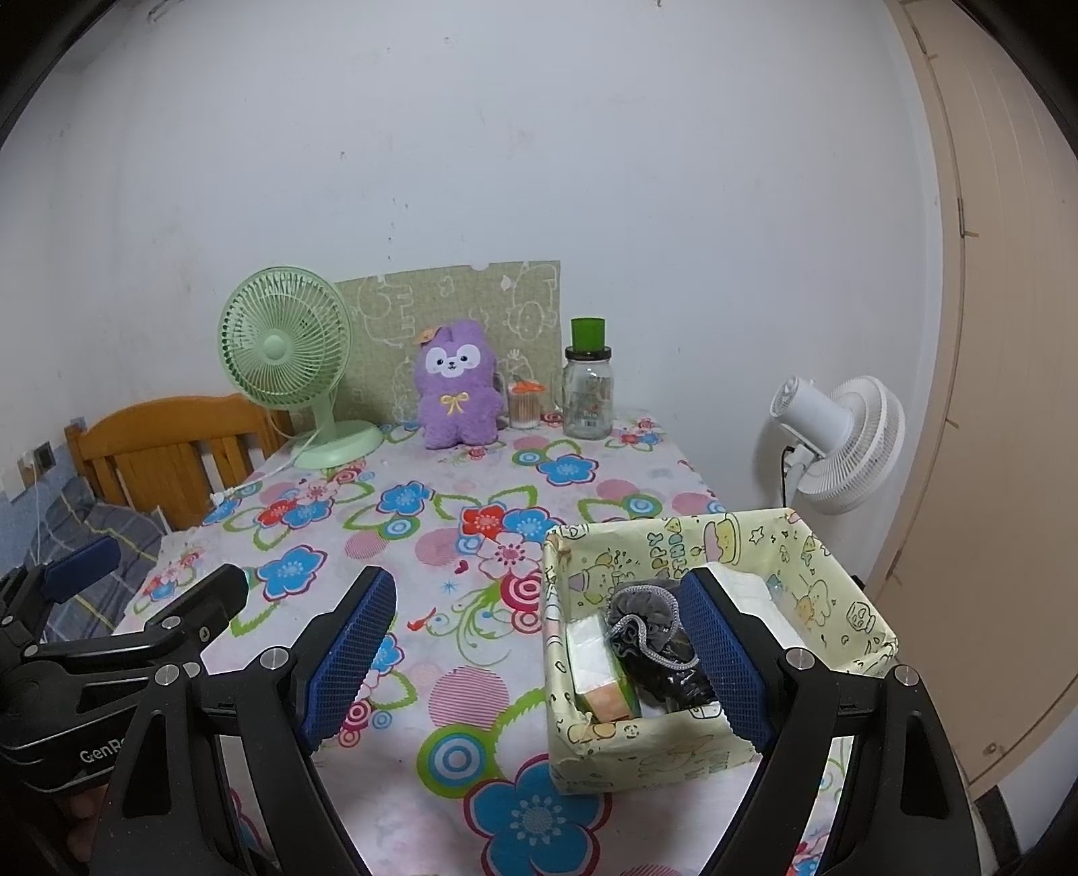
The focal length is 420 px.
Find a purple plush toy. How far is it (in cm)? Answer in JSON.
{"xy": [458, 385], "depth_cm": 62.8}
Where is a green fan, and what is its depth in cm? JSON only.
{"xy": [287, 356], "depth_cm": 48.4}
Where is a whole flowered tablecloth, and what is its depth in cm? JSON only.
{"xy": [431, 539], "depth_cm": 43.1}
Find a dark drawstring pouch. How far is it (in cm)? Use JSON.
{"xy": [650, 639], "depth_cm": 20.4}
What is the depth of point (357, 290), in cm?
65.9
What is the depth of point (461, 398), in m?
0.63
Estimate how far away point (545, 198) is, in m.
0.61
